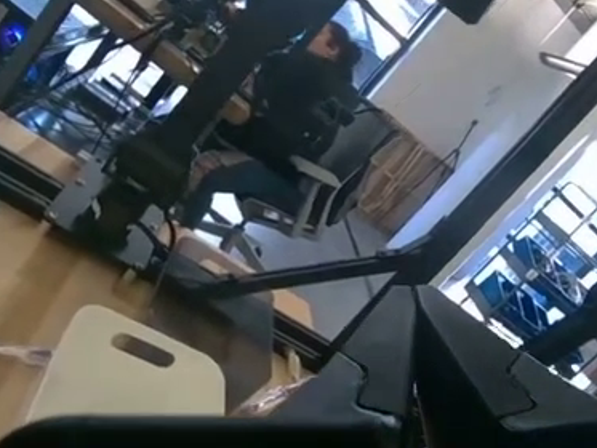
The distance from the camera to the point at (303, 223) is 2.42 m.
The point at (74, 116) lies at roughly 2.60 m from the camera.
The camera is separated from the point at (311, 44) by 1.99 m.
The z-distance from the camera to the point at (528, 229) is 4.69 m.
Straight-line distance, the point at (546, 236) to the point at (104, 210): 4.72 m.
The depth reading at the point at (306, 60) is 1.95 m.
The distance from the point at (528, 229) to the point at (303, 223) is 3.13 m.
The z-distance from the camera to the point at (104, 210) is 0.65 m.
